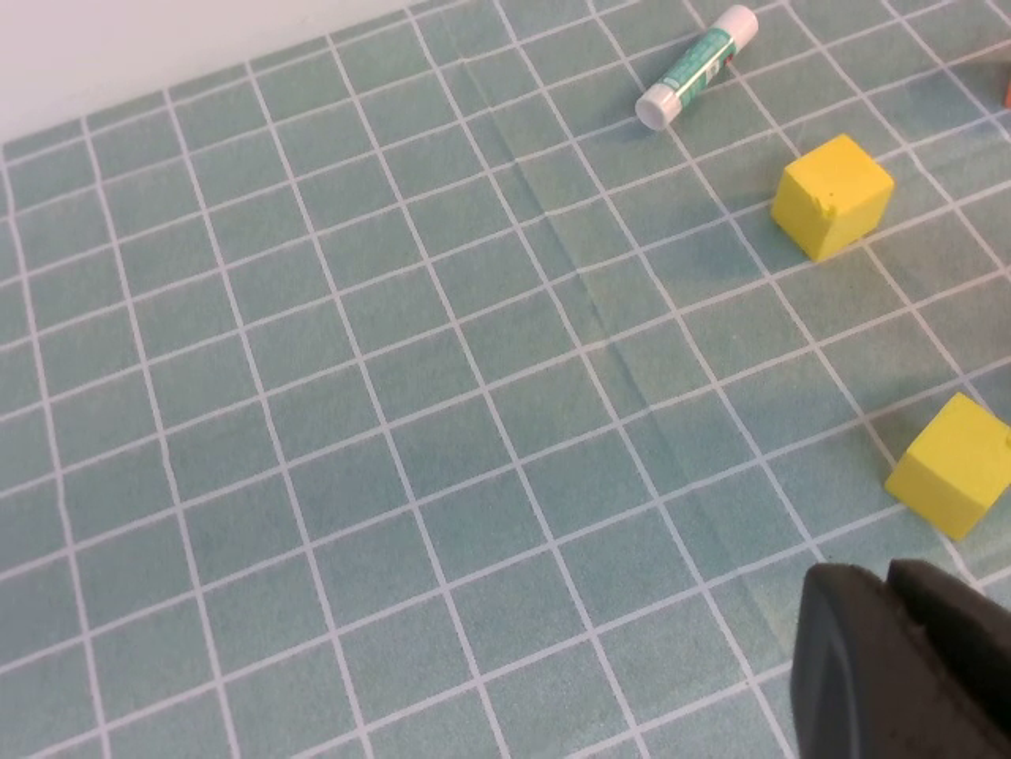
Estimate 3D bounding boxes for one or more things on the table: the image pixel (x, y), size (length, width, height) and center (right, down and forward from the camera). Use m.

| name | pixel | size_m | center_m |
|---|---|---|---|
| yellow cube | [834, 195] | [0.039, 0.037, 0.036] | [0.151, -0.081, 0.452] |
| white and green tube | [736, 27] | [0.087, 0.019, 0.019] | [0.103, -0.162, 0.514] |

